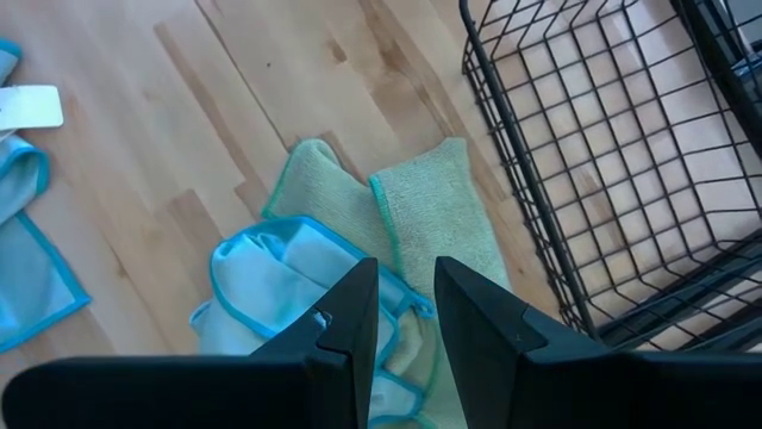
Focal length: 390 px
Operator: After a pan to centre the light blue towel at x=43, y=296 that stops halfway, on which side of centre does the light blue towel at x=43, y=296 remain, right or left?
Robot: Left.
Operator: For someone facing the lens head-on, which arm, left or right, could reach the light blue towel at x=43, y=296 without crossing their body?
Robot: Right.
